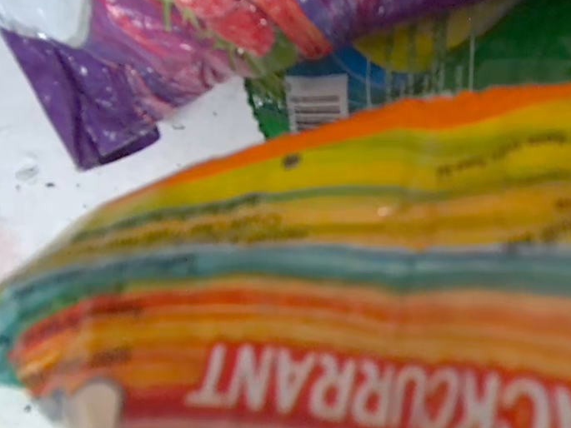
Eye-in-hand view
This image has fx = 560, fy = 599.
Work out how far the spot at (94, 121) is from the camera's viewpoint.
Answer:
about 12.3 cm
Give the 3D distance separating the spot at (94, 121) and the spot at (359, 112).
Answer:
about 5.3 cm
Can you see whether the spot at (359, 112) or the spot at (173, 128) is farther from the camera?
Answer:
the spot at (173, 128)
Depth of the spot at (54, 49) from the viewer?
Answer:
about 11.9 cm
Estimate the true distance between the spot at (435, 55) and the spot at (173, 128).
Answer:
about 6.7 cm
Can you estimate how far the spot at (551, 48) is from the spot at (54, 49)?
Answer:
about 9.2 cm
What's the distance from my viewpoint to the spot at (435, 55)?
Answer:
about 9.7 cm
